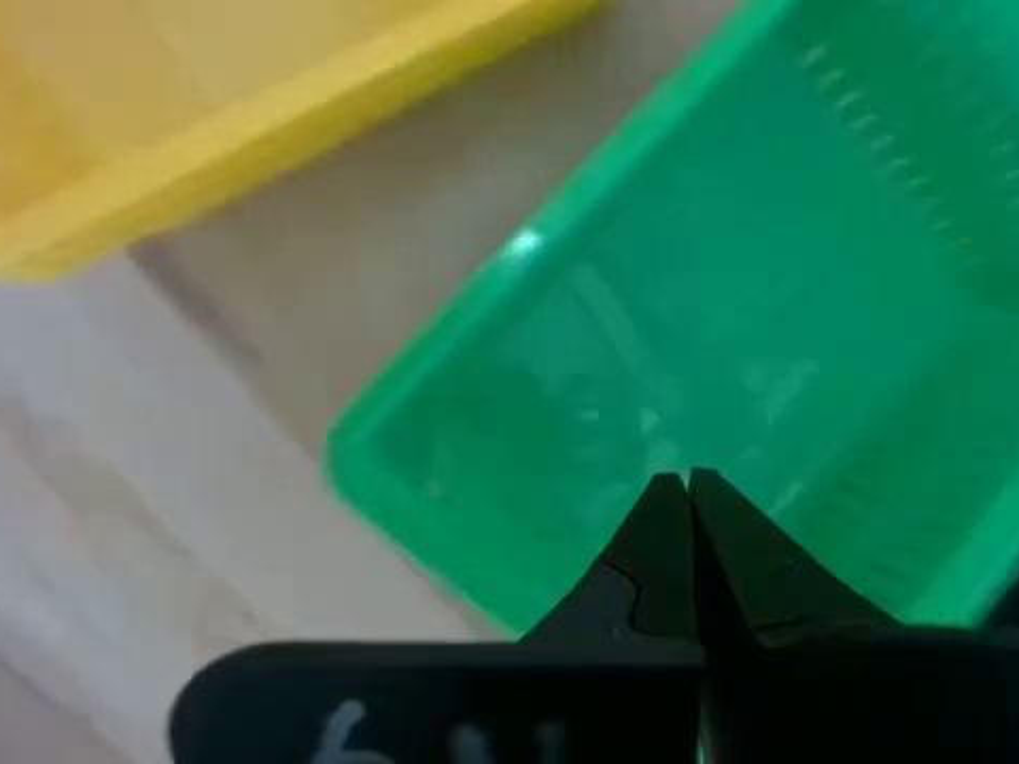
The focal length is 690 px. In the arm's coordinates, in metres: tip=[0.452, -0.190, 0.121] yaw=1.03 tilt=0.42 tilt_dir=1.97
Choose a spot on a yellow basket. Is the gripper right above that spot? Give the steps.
Yellow basket: pixel (115, 109)
Going straight down, the gripper lands at: (548, 430)
Error right in the image ≈ -0.118 m
Error up in the image ≈ 0.090 m
Image right, in the arm's axes = (cos(yaw), sin(yaw)) = (cos(1.03), sin(1.03)) = (0.515, 0.857)
Image up, in the arm's axes = (-sin(yaw), cos(yaw)) = (-0.857, 0.515)
Move = error right * image right + error up * image up = -0.118 * (0.515, 0.857) + 0.090 * (-0.857, 0.515) = (-0.138, -0.055) m
New position = tip + move = (0.452, -0.190) + (-0.138, -0.055) = (0.314, -0.245) m
Distance to move = sqrt((-0.138)^2 + (-0.055)^2) = 0.149 m
Lined up (within 0.02 m)? 0.149 >= 0.02, so no
